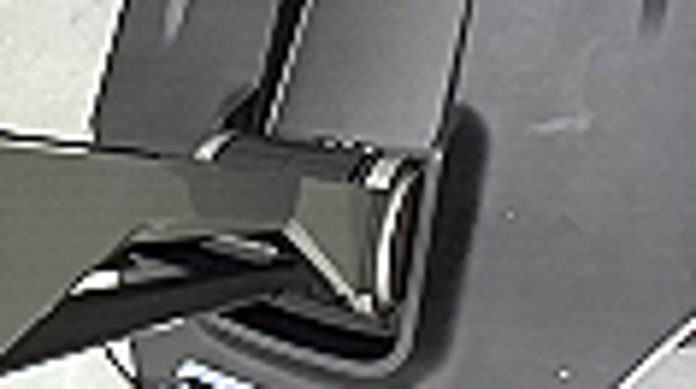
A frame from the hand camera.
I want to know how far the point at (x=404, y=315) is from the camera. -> 395 mm
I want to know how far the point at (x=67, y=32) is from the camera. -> 1037 mm
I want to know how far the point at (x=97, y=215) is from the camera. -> 180 mm
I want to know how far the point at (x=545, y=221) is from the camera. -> 397 mm
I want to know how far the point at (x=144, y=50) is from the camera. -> 591 mm
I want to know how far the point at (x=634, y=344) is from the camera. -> 369 mm
